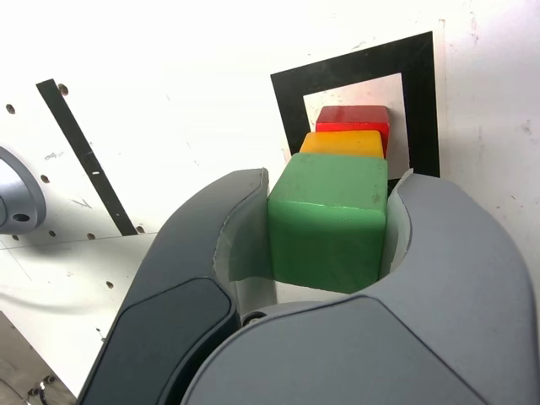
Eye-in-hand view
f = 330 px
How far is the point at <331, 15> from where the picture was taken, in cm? 19.1 cm.
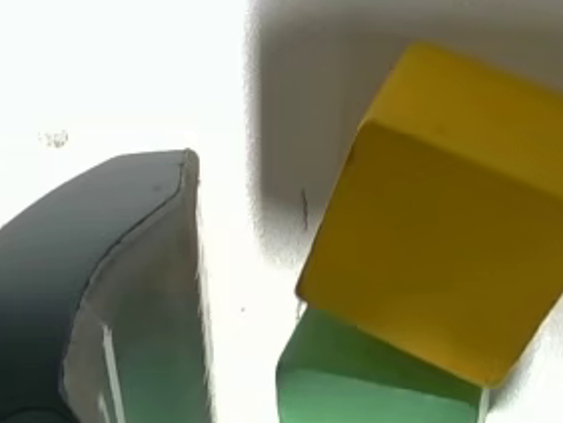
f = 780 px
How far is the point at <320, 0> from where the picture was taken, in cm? 16.0 cm.
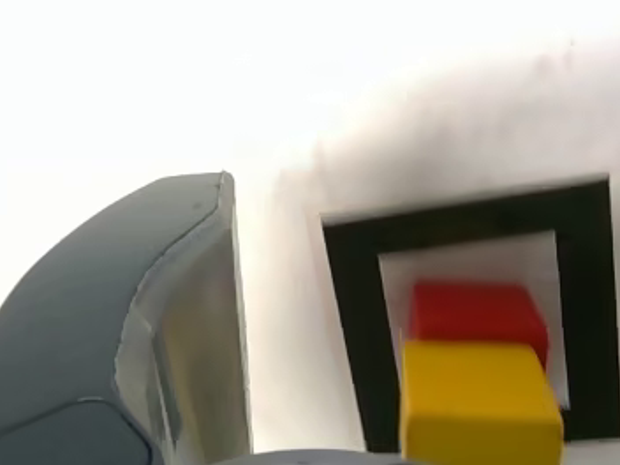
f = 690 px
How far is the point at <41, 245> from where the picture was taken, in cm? 26.9 cm.
